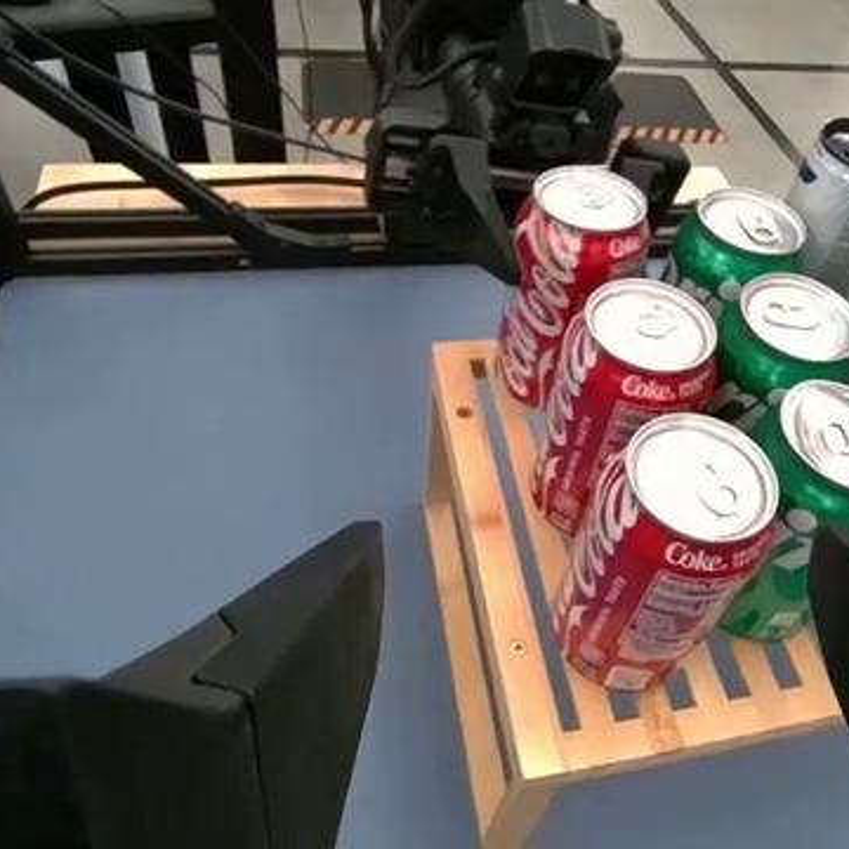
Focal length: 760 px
How far to the left or right of where the gripper is pointing is the green can near (x=739, y=244)? Something like 8.5 cm to the right.
What's the lateral misalignment of the red cola can near (x=633, y=378) relative to the jaws? Roughly 2.7 cm to the right for the red cola can near (x=633, y=378).
Vertical misalignment, gripper frame, to the green can near (x=739, y=244): how much and which way? Approximately 1.1 cm up.
